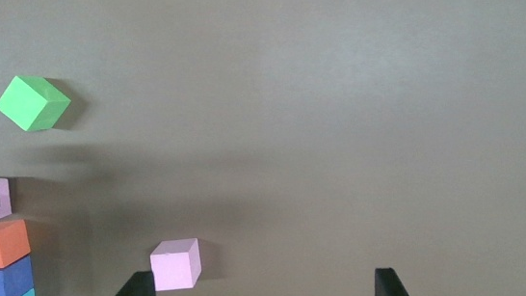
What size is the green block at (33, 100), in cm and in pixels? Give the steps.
Physical size: about 8.5 cm
Endpoints: (16, 125), (48, 81)
Apparent size = sqrt((48 - 16)^2 + (125 - 81)^2) = 54 px
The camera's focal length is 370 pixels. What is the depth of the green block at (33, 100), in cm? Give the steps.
Depth = focal length * physical size / apparent size = 370 * 8.5 / 54 = 58.2 cm
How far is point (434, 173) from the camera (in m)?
0.618
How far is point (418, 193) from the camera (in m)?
0.622
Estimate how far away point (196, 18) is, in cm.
59.9
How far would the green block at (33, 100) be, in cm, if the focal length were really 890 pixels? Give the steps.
Depth = focal length * physical size / apparent size = 890 * 8.5 / 54 = 140.1 cm
